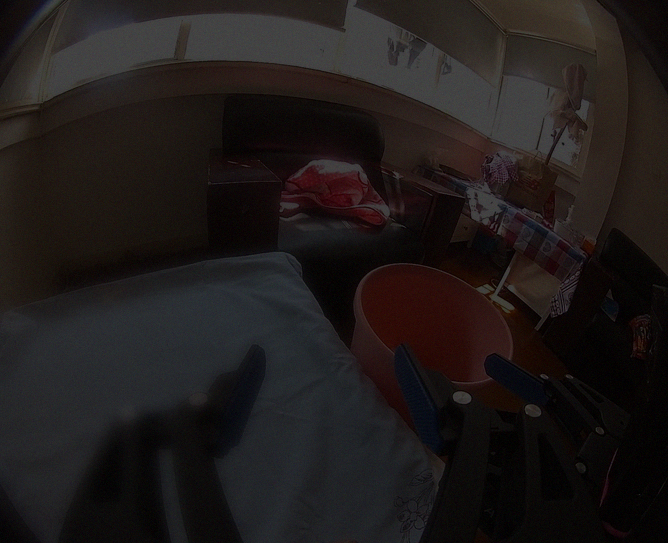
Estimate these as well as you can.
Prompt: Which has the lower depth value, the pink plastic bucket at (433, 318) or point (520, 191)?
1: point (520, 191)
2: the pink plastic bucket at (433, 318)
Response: 2: the pink plastic bucket at (433, 318)

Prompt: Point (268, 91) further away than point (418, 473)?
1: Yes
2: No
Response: 1: Yes

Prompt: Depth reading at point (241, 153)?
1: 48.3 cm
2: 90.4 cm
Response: 2: 90.4 cm

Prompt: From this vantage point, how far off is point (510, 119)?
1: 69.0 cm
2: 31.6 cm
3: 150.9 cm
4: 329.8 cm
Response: 3: 150.9 cm

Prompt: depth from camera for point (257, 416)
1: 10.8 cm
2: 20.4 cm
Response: 2: 20.4 cm

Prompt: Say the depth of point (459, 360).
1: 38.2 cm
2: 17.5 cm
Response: 1: 38.2 cm

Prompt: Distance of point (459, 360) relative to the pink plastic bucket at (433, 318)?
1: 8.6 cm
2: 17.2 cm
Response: 1: 8.6 cm

